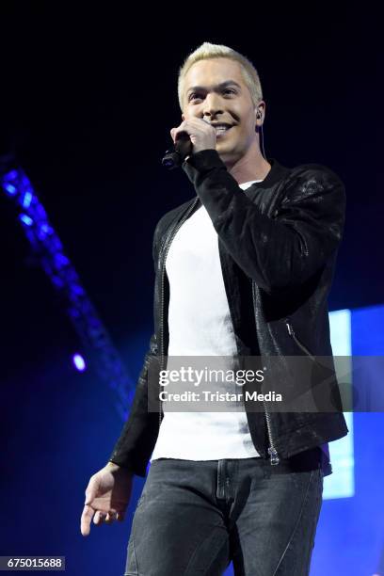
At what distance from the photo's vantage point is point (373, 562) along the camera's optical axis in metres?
7.69

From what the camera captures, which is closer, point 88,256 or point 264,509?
point 264,509

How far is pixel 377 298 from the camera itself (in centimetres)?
820

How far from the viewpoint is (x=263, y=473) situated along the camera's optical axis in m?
2.96

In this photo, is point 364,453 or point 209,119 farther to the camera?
point 364,453

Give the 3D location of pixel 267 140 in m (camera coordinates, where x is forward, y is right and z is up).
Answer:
(8.95, 0.41, 0.79)

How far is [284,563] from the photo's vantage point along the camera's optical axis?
2.86 meters

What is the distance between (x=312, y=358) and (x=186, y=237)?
0.58m

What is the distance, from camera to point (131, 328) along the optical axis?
1073cm

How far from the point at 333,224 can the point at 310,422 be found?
444 millimetres

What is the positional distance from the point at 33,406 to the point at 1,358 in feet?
1.35

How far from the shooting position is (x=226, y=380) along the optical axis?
10.4 ft

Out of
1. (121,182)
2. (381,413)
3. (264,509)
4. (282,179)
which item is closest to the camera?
(264,509)

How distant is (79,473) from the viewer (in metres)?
10.6

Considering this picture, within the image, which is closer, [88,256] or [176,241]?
[176,241]

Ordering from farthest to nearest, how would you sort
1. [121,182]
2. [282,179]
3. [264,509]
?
1. [121,182]
2. [282,179]
3. [264,509]

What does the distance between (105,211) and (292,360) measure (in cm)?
753

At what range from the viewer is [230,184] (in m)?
3.07

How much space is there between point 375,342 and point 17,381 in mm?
3459

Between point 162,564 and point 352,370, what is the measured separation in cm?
415

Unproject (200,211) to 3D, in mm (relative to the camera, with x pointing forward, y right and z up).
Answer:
(3744, 18, 173)

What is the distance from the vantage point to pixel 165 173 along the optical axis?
10070 millimetres

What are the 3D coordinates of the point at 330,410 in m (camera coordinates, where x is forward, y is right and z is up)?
(3.03, 0.25, -0.22)
